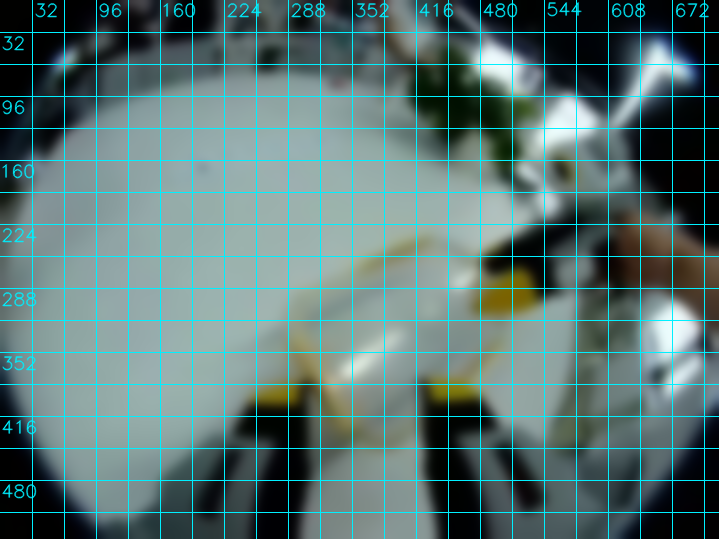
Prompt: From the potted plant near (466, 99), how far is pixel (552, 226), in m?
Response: 0.401

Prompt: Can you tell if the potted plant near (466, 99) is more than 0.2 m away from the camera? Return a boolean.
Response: True

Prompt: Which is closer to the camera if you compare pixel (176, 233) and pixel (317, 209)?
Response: pixel (176, 233)

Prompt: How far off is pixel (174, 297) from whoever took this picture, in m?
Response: 0.160

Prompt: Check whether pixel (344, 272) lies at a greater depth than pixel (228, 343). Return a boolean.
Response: True

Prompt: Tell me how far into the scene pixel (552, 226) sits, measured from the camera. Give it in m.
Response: 0.170

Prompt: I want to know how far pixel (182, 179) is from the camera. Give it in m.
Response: 0.225

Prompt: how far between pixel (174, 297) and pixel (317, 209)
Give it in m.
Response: 0.187

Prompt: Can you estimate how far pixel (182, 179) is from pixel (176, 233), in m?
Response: 0.096

